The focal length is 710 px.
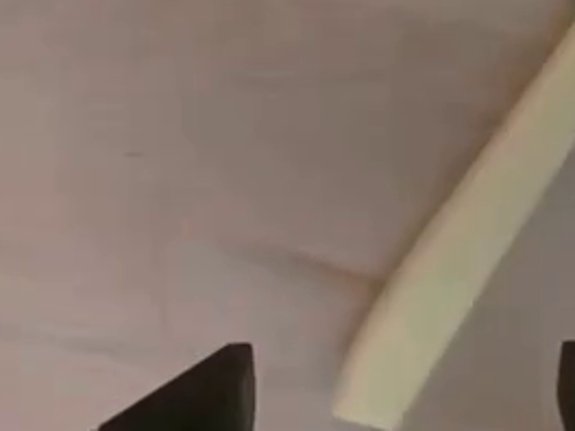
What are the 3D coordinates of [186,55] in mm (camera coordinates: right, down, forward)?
(-19, -31, 139)

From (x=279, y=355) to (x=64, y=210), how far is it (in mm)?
69

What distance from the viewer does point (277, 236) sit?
16.6 cm

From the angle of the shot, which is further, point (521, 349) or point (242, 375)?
point (521, 349)

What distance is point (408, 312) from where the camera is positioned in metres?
0.18

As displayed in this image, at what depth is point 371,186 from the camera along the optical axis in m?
0.15

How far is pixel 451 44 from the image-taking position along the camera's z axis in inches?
5.21

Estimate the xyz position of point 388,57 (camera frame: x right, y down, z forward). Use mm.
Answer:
(20, -30, 135)

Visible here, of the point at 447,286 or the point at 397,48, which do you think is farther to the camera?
the point at 447,286

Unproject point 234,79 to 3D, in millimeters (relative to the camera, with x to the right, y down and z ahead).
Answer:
(-10, -27, 141)

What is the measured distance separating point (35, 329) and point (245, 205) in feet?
0.25

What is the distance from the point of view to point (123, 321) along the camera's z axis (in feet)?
0.62

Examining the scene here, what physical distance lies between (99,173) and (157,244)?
0.075 feet

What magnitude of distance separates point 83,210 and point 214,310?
42 mm

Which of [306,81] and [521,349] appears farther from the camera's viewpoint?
[521,349]

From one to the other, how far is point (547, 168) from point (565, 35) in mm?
30

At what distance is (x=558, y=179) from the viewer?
149 millimetres

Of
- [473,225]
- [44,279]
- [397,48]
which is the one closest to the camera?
[397,48]

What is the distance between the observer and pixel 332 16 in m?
0.13

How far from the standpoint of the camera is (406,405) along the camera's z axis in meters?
0.20

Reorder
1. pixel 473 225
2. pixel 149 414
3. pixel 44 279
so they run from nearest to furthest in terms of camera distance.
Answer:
1. pixel 149 414
2. pixel 473 225
3. pixel 44 279

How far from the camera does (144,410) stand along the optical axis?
80 millimetres

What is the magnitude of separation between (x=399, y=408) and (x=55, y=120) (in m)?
0.12
